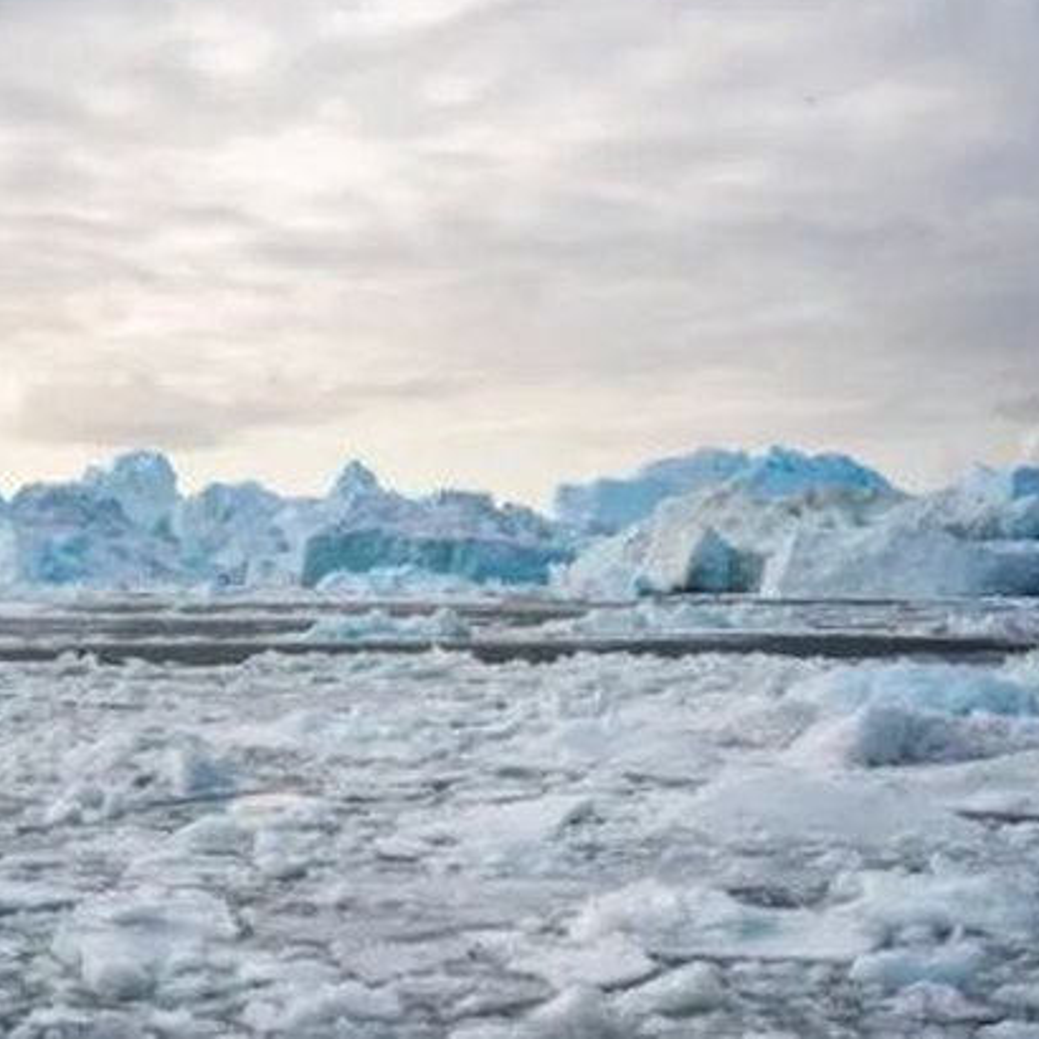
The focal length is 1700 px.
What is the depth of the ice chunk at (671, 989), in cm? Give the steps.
Endpoints: (620, 1012), (724, 978)
Actual size ≈ 31.1 cm
Size in the image = √((724 - 620)² + (1012 - 978)²) = 109 px
Depth = focal length × actual size / size in the image = 1700 × 31.1 / 109 = 485.0 cm
